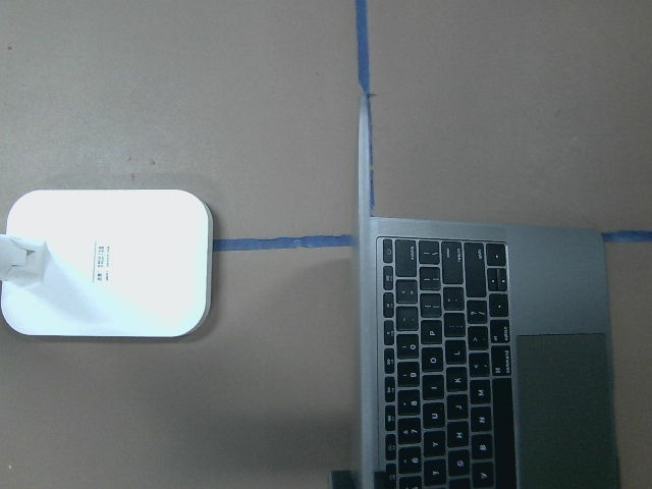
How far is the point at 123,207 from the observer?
0.40m

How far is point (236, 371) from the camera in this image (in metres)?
0.39

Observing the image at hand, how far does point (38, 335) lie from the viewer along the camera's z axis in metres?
0.40

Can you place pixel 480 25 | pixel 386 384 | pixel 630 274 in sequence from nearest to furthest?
pixel 386 384 → pixel 630 274 → pixel 480 25

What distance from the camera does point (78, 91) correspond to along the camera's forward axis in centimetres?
43.0

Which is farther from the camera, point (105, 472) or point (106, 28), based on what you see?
point (106, 28)

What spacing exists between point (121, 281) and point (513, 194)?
0.33m

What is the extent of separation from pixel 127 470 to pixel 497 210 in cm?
37.1

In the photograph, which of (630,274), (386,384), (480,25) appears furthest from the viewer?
(480,25)

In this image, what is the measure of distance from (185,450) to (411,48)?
0.39 metres

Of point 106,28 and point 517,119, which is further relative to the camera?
point 106,28

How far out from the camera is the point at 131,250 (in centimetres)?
39.1

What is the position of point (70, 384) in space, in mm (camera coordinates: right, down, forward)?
(-214, 115, 395)

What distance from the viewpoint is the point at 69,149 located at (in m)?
0.42

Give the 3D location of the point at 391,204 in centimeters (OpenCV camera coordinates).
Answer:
(5.5, -3.6, 40.1)

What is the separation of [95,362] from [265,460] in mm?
164

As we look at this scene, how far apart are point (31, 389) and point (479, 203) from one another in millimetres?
407

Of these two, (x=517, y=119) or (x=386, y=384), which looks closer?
(x=386, y=384)

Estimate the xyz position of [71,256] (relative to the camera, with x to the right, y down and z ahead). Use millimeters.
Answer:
(-211, 7, 392)

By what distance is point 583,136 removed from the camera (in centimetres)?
40.1

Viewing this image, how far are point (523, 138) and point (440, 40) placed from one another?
11.3cm

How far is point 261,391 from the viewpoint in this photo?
38.7 centimetres

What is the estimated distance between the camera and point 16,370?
0.40 m
